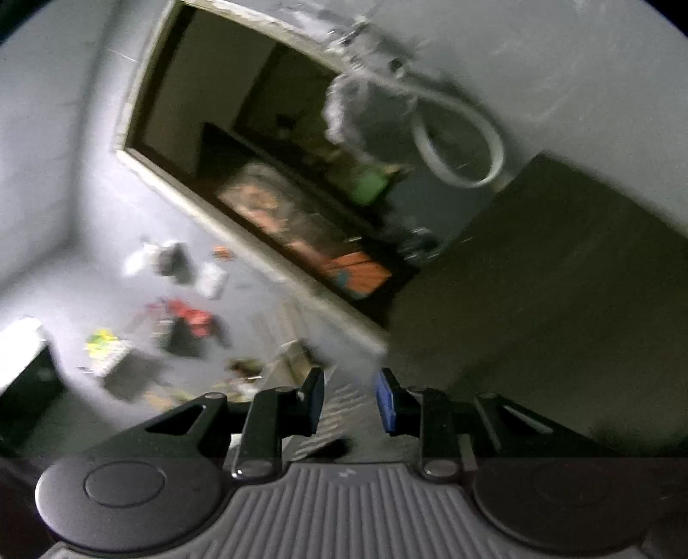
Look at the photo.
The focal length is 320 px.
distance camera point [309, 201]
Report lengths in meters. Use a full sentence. From the lens, point [309, 201] is about 1.789 meters away.
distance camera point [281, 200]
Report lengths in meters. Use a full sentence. From the lens, point [281, 200] is about 1.836 meters away.
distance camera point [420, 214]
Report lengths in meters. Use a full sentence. From the lens, point [420, 214] is about 1.253 meters away.
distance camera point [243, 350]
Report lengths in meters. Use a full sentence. From the lens, point [243, 350] is about 1.407 meters away.
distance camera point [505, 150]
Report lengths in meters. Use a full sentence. From the lens, point [505, 150] is about 0.670 meters away.
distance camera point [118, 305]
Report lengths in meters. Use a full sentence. From the lens, point [118, 305] is about 1.365 meters away.
